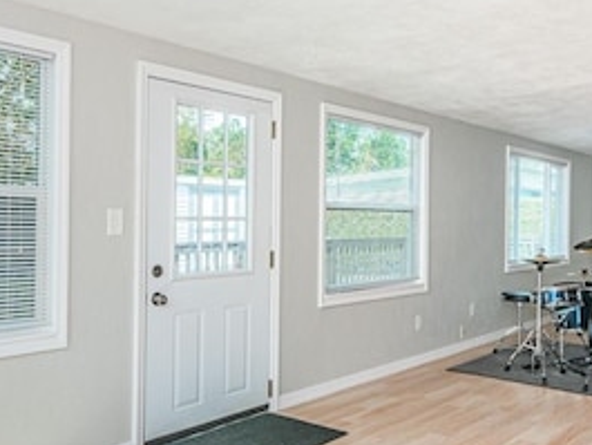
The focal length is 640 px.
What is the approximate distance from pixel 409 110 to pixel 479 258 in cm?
182

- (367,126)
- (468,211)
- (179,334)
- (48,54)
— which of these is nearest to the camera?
(48,54)

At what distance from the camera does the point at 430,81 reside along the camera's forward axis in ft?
14.7

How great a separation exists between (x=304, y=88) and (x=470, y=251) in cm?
268

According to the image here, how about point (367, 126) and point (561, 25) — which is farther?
point (367, 126)

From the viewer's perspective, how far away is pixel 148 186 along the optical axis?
346 centimetres

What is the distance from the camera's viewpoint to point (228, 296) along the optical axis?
3.90 meters

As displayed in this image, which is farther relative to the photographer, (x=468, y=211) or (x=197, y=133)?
(x=468, y=211)

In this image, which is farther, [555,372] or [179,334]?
[555,372]

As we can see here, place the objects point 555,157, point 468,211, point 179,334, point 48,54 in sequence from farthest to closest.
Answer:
point 555,157, point 468,211, point 179,334, point 48,54

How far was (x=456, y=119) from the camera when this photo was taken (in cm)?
589

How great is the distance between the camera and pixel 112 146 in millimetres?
3285

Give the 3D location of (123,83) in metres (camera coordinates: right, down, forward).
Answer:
(-0.89, -0.72, 3.34)

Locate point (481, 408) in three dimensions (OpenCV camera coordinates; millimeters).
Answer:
(1239, 1240, 4267)

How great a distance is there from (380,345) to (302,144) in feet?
5.78

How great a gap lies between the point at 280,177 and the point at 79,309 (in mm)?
1591

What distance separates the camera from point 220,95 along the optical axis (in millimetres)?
3836

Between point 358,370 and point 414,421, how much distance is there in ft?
3.01

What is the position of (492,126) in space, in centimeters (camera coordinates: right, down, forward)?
(192, -94, 628)

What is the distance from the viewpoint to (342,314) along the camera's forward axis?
4721mm

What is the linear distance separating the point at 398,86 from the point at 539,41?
1.23 m

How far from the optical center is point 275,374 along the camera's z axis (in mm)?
4180

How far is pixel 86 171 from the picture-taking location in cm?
318
